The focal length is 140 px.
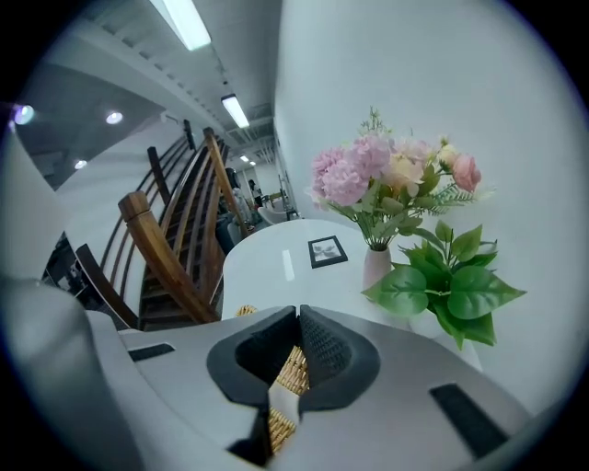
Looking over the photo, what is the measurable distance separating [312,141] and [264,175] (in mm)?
3632

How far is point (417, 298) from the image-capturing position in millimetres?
129

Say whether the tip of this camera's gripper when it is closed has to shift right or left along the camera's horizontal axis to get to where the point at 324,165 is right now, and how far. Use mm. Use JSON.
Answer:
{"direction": "right", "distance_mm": 40}

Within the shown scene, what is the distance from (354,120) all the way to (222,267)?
2.171 metres

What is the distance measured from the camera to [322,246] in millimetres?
509

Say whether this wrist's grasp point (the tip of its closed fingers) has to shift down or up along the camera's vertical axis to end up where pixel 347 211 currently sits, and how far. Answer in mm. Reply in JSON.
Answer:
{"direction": "up", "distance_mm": 93}

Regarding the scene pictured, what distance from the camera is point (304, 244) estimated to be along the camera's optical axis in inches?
22.74

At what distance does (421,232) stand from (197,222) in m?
1.881

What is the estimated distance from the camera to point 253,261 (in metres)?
0.559

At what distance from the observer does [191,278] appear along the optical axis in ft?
3.540

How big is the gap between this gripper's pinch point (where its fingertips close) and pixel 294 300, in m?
0.256

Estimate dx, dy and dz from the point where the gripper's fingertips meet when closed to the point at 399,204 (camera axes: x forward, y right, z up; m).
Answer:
(0.043, 0.135, 0.094)

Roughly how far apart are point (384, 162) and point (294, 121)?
142.3 centimetres

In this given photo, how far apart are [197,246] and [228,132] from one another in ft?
10.139

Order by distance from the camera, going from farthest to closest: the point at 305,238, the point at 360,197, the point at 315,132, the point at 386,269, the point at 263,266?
the point at 315,132 > the point at 305,238 > the point at 263,266 > the point at 386,269 > the point at 360,197

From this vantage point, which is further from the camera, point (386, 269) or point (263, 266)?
point (263, 266)

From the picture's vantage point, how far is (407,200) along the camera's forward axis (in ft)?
0.475

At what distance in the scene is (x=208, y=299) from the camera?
1.325 metres

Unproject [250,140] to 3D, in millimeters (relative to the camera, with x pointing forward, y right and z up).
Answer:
(3502, -1352, 2849)

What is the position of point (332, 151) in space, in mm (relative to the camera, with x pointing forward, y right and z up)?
(150, 43, 104)

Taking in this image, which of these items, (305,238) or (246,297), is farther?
(305,238)

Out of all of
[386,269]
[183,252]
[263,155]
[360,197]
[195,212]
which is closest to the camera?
[360,197]

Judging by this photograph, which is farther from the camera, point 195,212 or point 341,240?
point 195,212

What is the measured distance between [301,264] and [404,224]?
340mm

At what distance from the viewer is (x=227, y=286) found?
449 mm

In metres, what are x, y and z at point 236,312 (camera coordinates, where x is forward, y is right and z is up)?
(0.341, -0.168, -0.206)

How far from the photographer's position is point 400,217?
16.7cm
